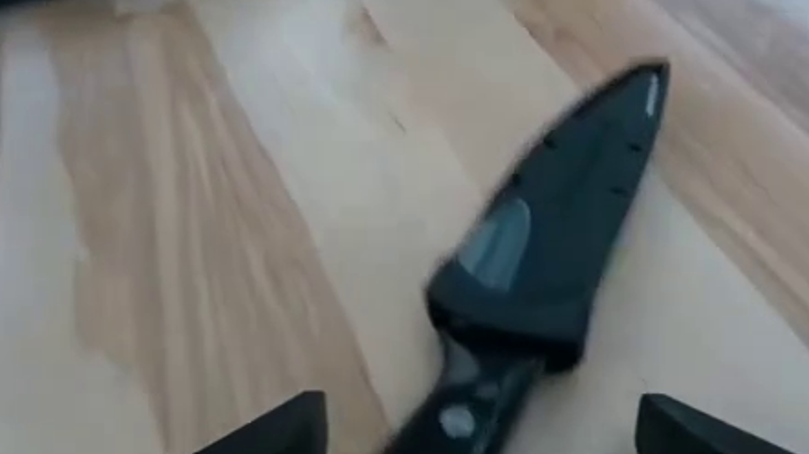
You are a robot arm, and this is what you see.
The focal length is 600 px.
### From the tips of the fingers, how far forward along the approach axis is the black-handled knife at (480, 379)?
The black-handled knife at (480, 379) is 5 millimetres ahead.

